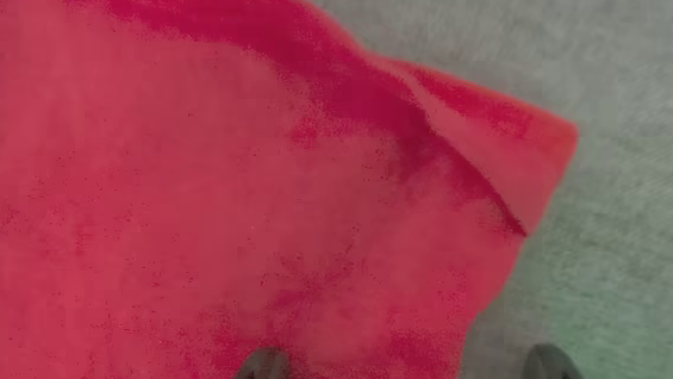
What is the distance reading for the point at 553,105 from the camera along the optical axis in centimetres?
11.4

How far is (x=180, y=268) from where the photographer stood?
4.81 inches

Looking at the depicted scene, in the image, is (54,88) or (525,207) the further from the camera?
(54,88)

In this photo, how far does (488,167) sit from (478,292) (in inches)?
0.95

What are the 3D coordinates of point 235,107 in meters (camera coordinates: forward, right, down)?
(0.126, -0.020, -0.016)

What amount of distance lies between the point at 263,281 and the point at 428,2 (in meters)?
0.06

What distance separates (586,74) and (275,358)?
0.08m

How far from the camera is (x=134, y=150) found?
0.423 ft

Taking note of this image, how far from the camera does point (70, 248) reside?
12.7cm

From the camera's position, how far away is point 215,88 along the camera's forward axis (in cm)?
12.8

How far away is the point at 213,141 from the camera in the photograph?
125mm

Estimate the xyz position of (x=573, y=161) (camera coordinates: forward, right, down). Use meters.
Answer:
(0.111, 0.045, -0.005)

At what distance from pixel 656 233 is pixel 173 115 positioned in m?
0.10

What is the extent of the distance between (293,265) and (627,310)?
64 mm

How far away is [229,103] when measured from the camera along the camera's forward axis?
127mm

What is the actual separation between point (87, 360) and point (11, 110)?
5.5 cm

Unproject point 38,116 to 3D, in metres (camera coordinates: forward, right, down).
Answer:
(0.131, -0.062, -0.015)

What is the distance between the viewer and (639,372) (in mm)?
101

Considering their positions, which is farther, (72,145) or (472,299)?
(72,145)

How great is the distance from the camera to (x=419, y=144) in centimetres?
11.9
